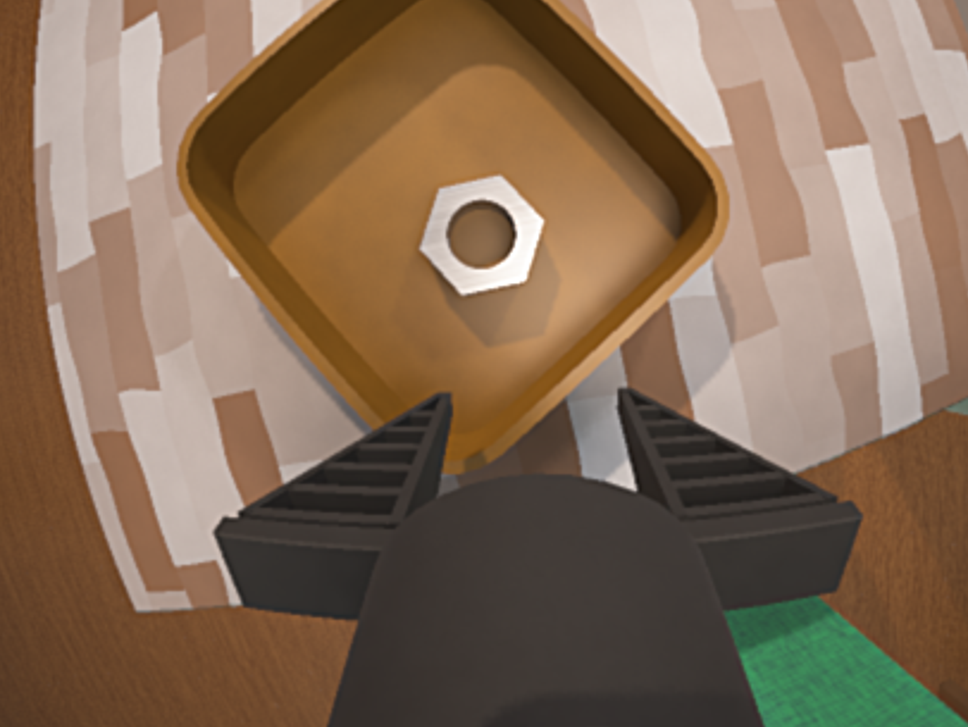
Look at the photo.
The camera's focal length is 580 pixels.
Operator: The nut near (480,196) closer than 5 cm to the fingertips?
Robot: No.
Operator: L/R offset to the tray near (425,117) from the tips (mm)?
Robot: Just about 42 mm to the left.
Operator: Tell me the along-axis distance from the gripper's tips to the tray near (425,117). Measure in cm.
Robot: Roughly 8.5 cm ahead of the tips.
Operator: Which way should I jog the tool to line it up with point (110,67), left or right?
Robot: Left, I think.
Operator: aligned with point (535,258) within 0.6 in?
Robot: No.
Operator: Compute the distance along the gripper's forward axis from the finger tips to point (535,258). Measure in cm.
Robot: Approximately 7.0 cm.
